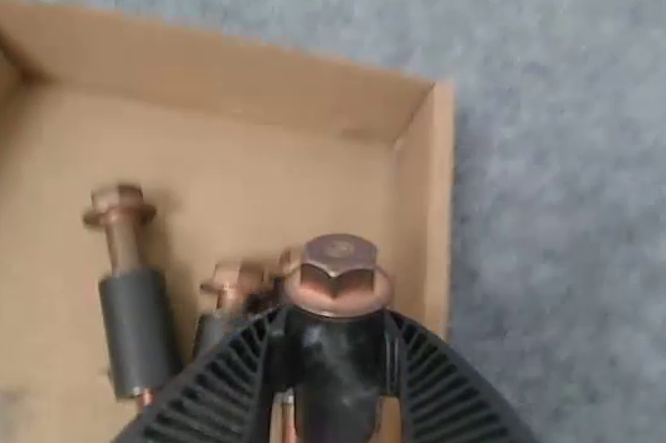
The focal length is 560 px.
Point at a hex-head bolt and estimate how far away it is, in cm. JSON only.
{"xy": [119, 210], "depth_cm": 16.0}
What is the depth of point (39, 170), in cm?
17.6
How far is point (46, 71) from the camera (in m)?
0.184
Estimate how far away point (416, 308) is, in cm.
14.5
